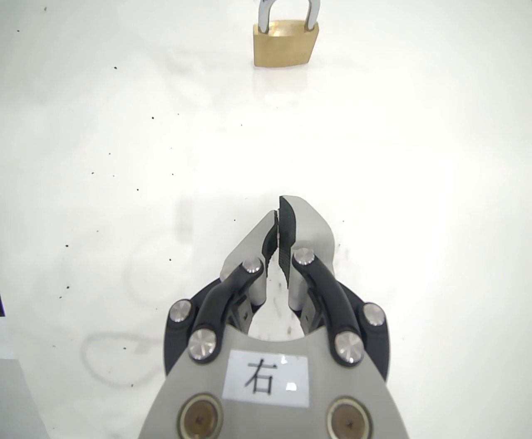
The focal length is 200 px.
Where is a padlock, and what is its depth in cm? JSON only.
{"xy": [285, 41], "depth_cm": 13.3}
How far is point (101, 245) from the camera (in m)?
0.16
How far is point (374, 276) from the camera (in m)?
0.17
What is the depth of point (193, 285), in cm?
16.1
